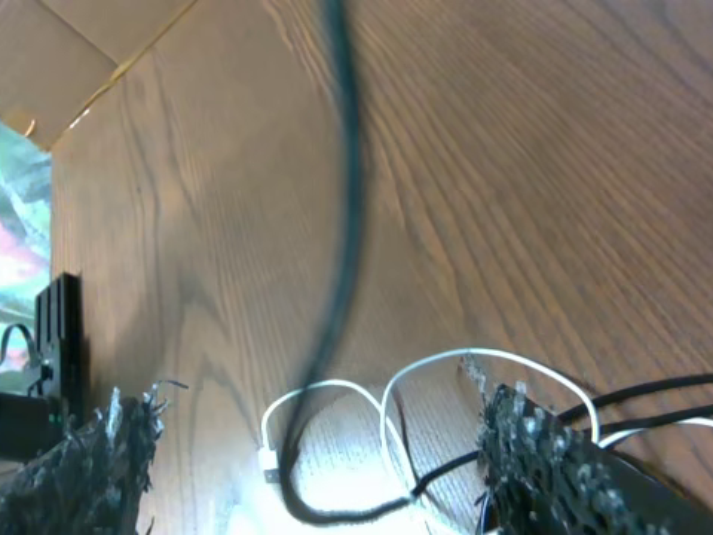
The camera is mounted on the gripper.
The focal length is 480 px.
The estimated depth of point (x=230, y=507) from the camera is 35.7 centimetres.
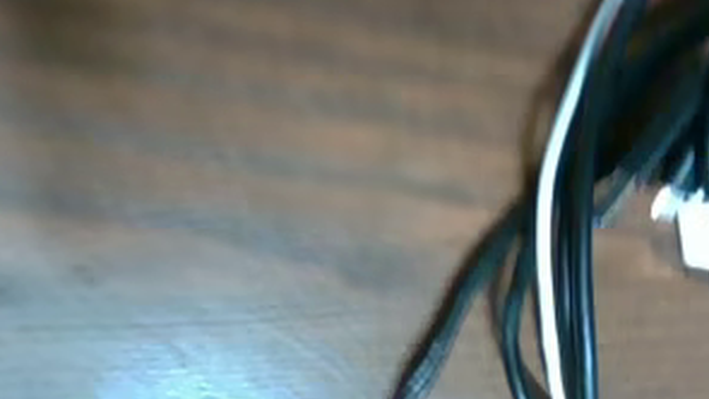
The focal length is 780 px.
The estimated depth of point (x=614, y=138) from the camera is 17.4 centimetres.
